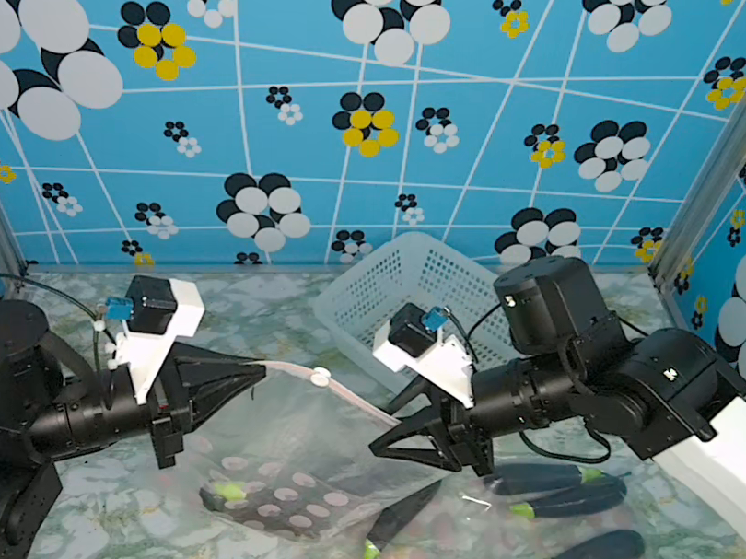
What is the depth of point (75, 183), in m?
1.133
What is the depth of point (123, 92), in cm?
100.7
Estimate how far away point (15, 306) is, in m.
0.461
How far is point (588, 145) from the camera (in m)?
1.080
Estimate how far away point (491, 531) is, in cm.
91.3
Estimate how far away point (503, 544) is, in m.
0.901
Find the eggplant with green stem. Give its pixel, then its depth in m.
(615, 546), 0.889 m
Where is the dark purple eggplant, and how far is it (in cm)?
(590, 500), 91.0 cm
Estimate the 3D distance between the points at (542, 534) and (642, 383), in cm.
53.5
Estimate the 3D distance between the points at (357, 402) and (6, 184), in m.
0.822
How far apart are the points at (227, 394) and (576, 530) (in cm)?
61.2
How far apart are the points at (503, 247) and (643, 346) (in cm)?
78.0
